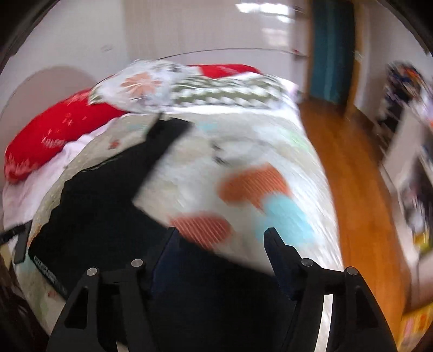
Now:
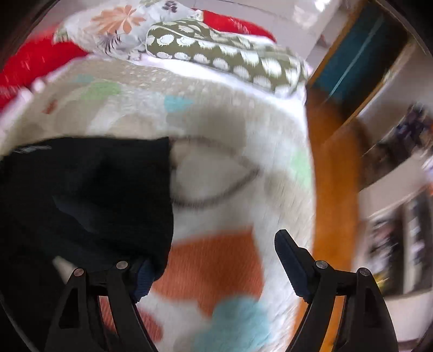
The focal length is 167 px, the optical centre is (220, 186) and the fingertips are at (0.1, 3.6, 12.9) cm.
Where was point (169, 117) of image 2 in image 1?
[208, 133]
